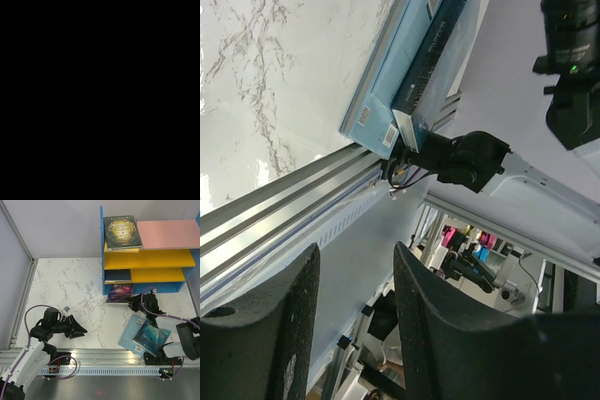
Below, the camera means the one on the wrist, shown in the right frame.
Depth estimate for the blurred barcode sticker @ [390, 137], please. Approximately 17.4 inches
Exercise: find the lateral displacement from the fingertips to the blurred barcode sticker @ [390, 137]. Right by 1.8 inches
